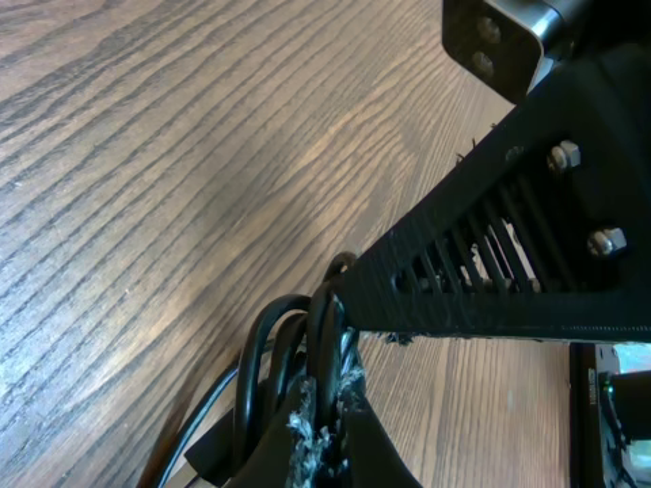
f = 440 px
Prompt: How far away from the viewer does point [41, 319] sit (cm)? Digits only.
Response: 14.5

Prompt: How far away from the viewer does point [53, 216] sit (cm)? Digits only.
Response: 15.8

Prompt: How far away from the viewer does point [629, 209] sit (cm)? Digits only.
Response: 9.0

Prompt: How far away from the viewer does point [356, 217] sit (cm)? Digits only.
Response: 28.8

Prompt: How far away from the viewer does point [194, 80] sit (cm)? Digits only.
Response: 22.7

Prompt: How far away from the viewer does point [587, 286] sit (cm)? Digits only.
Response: 9.7

